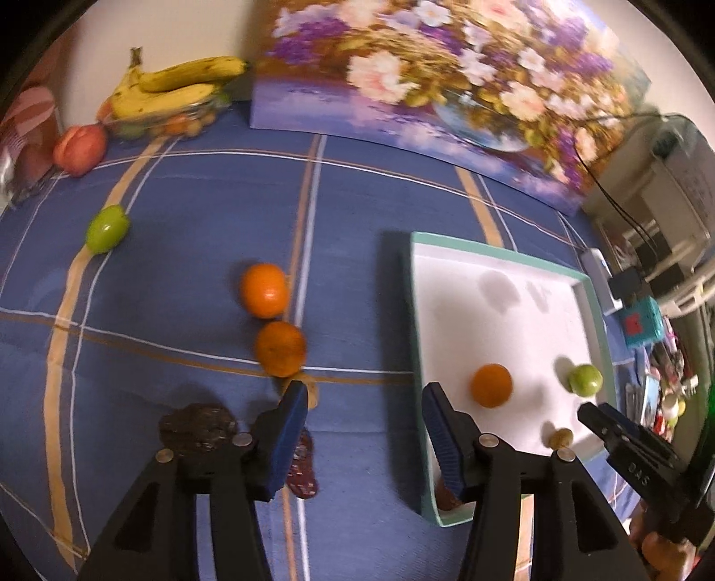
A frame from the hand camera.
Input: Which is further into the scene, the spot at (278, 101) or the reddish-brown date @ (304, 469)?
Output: the spot at (278, 101)
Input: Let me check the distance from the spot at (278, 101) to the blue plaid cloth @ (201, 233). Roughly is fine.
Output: ~203 mm
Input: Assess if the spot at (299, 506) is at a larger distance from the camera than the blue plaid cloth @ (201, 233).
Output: no
